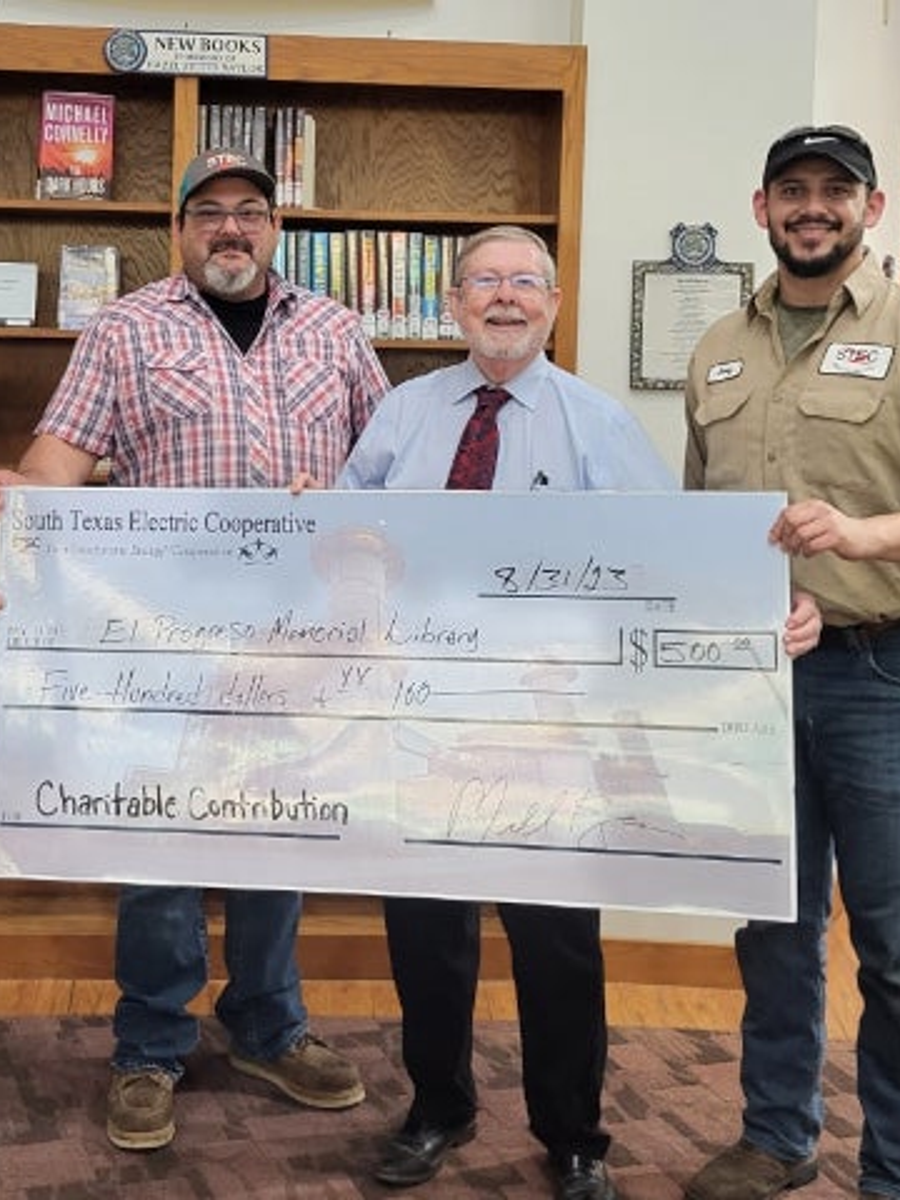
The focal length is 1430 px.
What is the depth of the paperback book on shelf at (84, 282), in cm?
355.5
